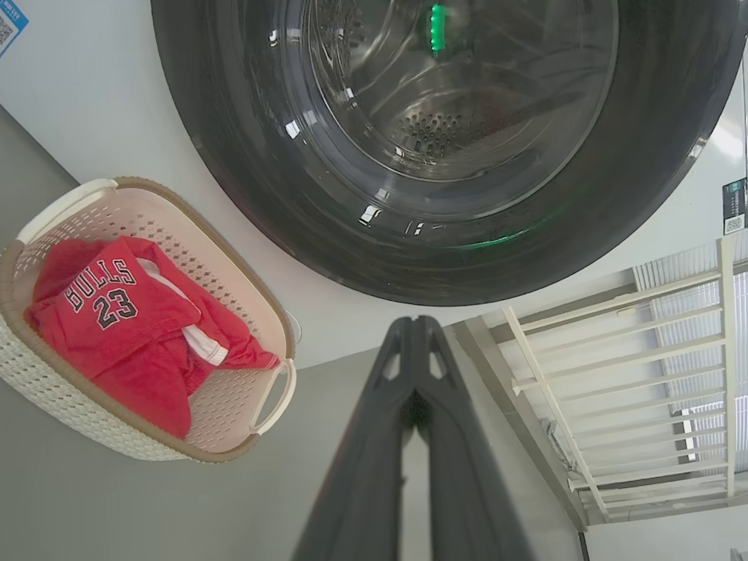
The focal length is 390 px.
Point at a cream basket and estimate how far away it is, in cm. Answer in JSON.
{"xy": [115, 207], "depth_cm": 42.7}
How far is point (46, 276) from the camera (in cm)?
36.8
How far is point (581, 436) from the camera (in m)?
2.506
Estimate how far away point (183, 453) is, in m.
0.390
